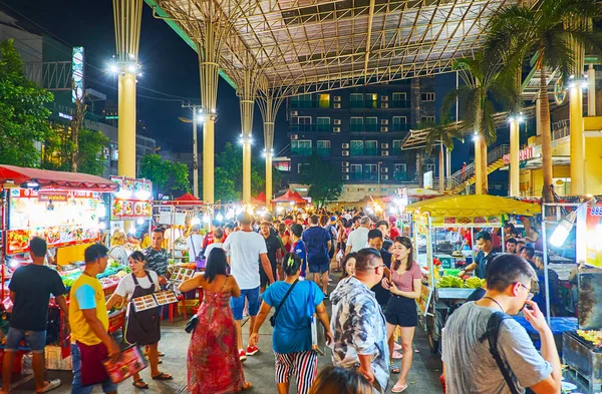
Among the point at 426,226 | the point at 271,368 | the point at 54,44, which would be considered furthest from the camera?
the point at 54,44

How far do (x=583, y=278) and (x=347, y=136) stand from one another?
1671 inches

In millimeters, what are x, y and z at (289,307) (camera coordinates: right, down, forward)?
(-99, 949, 3500)

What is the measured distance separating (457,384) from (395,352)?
3.55 meters

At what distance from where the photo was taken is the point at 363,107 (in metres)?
45.7

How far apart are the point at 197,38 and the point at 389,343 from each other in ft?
54.7

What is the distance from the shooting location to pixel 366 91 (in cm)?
4572

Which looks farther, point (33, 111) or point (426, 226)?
point (33, 111)

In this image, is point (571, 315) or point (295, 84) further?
point (295, 84)

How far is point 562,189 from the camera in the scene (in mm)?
22719

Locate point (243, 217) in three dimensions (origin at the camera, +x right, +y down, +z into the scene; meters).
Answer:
(-0.81, 0.28, 5.73)

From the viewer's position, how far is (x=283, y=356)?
3506 millimetres

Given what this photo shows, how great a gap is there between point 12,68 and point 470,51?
26.0 meters

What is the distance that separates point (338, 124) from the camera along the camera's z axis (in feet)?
151

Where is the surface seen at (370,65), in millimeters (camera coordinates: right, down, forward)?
(5101, -9615, 29781)

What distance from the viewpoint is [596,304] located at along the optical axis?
4.21m

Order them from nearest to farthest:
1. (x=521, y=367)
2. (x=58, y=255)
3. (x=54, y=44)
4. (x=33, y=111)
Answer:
1. (x=521, y=367)
2. (x=58, y=255)
3. (x=33, y=111)
4. (x=54, y=44)

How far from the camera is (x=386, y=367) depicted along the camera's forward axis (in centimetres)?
285

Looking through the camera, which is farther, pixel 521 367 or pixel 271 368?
pixel 271 368

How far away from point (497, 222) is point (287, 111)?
41193mm

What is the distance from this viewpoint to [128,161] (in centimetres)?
1223

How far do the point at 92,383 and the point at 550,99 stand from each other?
31.2 metres

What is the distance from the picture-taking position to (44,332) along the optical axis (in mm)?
4391
